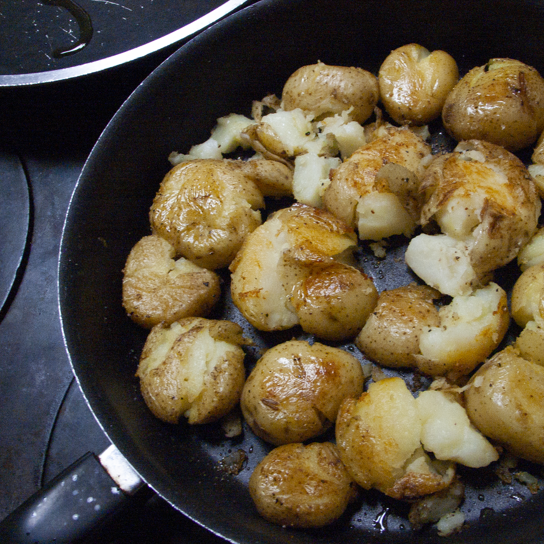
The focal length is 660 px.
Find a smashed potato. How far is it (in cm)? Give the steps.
Position in the image: (299, 390)
Edge pixels: (245, 419), (357, 359)
Span in pixels = √((357 - 245)² + (419 - 359)²) = 127 px
Physical span ≈ 5.2 cm
Depth = focal length · physical span / span in pixels = 660 · 5.2 / 127 = 27.0 cm
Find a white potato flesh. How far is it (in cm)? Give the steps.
Position in the image: (452, 432)
Edge pixels: (418, 398), (484, 466)
Span in pixels = √((484 - 418)² + (466 - 398)²) = 95 px
Physical span ≈ 3.7 cm
Depth = focal length · physical span / span in pixels = 660 · 3.7 / 95 = 25.7 cm
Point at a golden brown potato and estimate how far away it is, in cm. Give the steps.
Position in the image: (473, 216)
Edge pixels: (440, 289), (504, 150)
Span in pixels = √((504 - 440)² + (289 - 150)²) = 153 px
Physical span ≈ 6.4 cm
Depth = focal length · physical span / span in pixels = 660 · 6.4 / 153 = 27.6 cm
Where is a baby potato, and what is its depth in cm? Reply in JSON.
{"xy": [529, 412], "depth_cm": 25.0}
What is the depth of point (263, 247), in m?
0.286
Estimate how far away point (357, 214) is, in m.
0.296
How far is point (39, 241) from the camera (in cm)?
34.1
